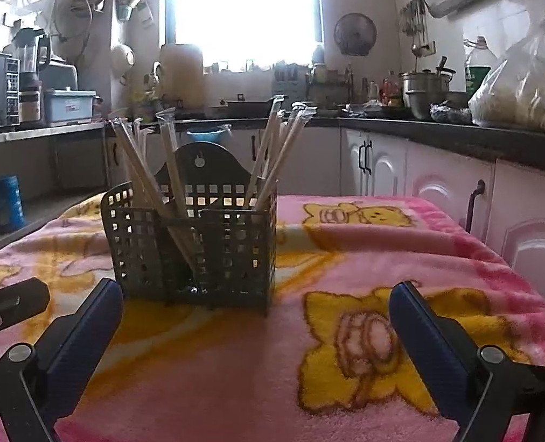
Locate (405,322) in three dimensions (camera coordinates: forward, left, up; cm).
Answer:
(10.1, -4.5, -3.5)

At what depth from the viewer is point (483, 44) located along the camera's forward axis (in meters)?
0.937

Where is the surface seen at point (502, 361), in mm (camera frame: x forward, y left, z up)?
(65, -59, -37)

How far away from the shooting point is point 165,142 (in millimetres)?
354

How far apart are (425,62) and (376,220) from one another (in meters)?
1.540

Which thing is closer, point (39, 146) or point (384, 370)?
point (384, 370)

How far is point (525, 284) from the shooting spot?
322 mm

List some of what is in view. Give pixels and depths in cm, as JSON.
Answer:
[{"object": "plastic bag", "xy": [523, 93], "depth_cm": 44.0}, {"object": "chopsticks", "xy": [146, 173], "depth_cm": 29.9}, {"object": "dark counter", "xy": [529, 152], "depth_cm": 33.7}]

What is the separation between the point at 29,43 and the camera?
3.056 ft

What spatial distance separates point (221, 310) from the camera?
0.327m

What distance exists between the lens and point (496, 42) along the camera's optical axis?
96.1cm

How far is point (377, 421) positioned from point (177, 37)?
2466 millimetres

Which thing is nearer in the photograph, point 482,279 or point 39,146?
point 482,279

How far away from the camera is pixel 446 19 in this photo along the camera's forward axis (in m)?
1.297

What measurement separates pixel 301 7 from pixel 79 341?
2.429 meters

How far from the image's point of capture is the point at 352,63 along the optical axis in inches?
77.87

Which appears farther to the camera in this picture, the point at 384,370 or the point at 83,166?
the point at 83,166

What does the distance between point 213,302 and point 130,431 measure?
170mm
